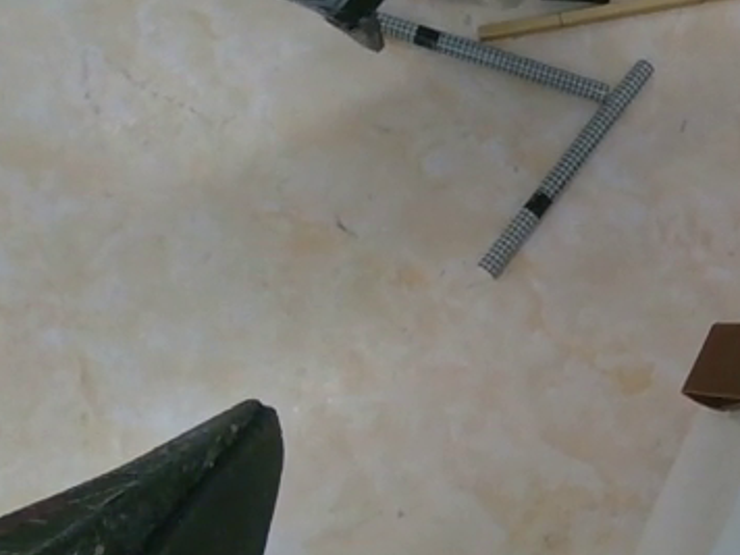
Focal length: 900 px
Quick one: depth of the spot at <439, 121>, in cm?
42.9
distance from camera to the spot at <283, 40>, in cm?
44.3
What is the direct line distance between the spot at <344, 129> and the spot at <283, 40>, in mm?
52
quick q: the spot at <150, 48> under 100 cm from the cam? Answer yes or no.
yes
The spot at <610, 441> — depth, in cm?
39.4
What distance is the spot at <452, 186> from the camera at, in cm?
42.3
